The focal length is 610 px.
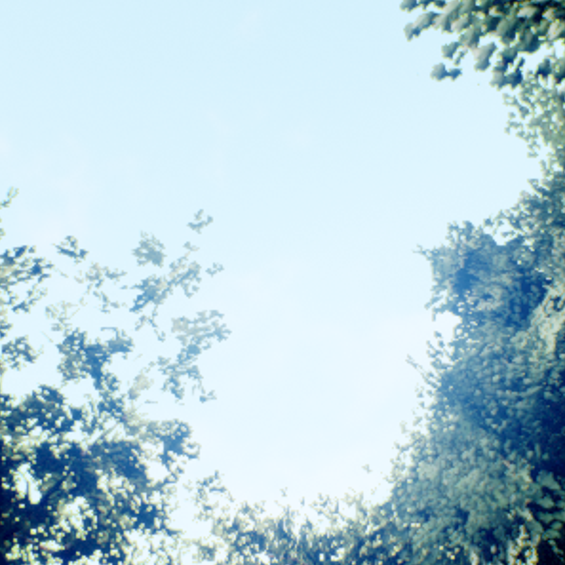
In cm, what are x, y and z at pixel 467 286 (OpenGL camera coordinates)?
(933, -36, -3046)

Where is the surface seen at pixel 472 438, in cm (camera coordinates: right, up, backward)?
(882, -734, -2748)

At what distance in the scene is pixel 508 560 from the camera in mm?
23817

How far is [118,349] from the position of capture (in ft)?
60.2

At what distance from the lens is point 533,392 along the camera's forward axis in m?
19.2

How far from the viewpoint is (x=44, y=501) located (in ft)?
60.1

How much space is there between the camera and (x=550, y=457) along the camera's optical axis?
2397 centimetres

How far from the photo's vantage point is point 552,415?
21.5 meters

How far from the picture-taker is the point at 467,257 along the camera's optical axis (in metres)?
29.7

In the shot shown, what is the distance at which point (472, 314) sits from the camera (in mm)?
31191

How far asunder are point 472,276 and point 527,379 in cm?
1125

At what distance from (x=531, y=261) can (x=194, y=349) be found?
15595 millimetres

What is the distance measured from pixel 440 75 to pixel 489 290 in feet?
56.3

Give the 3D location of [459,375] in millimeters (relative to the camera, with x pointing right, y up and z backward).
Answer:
(6267, -3396, -21142)

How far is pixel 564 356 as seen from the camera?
18.8 metres
